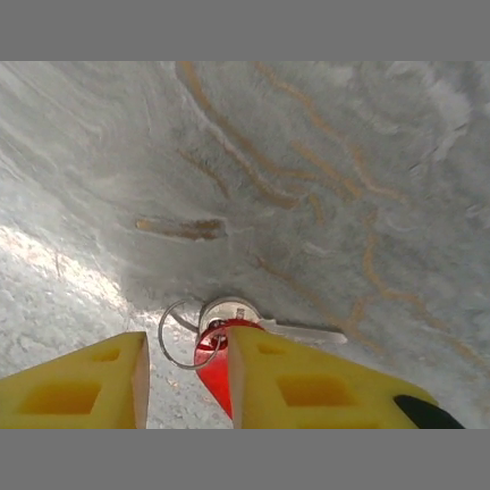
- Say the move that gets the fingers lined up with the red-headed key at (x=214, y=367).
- Needs 0.7 cm to the right and 2.5 cm down to point at the red-headed key at (x=214, y=367).
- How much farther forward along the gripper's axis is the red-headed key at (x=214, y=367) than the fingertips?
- I'd say 1.9 cm.
